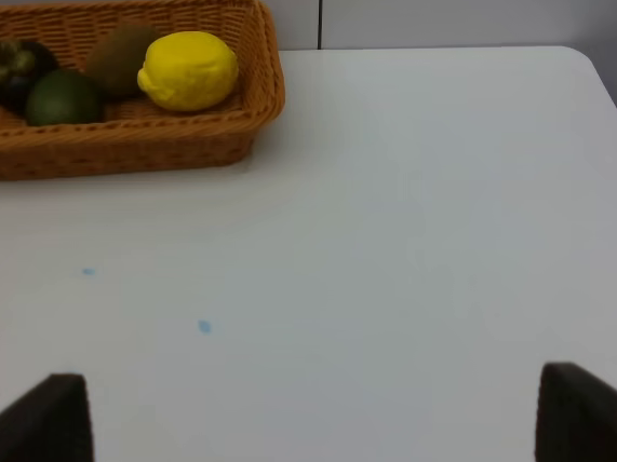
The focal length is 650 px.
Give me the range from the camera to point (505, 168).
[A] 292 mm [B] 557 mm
[B] 557 mm
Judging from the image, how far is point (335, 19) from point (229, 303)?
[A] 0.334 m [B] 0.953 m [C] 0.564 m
[A] 0.334 m
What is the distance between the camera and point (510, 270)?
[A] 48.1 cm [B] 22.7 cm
[A] 48.1 cm
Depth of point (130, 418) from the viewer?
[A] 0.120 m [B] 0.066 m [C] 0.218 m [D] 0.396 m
[D] 0.396 m
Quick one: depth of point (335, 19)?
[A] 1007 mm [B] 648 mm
[B] 648 mm
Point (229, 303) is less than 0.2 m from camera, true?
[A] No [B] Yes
[A] No
